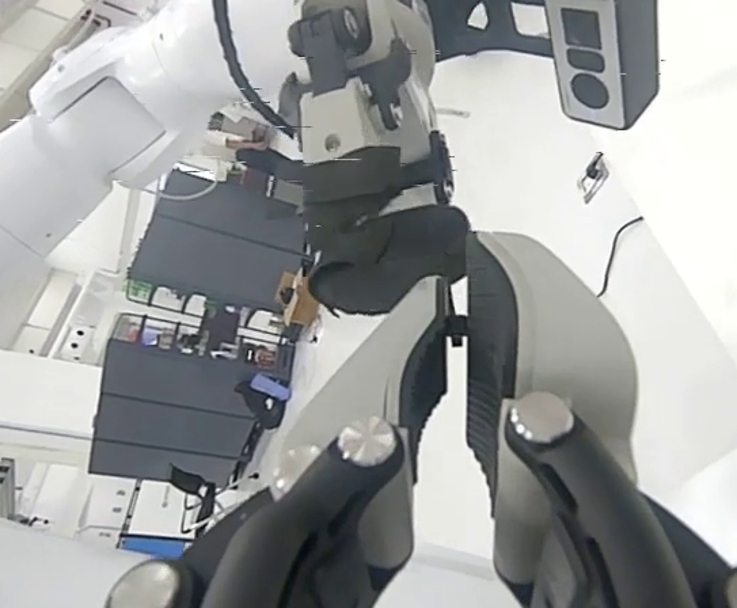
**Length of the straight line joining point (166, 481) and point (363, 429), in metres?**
Around 5.672 metres.

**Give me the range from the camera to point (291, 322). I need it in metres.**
Around 5.152 metres.

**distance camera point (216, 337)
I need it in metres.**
Around 5.207 metres.

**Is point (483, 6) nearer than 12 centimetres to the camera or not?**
No.

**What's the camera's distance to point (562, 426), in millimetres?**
Around 84 millimetres.

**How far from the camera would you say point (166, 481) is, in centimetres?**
Around 534.3 centimetres.

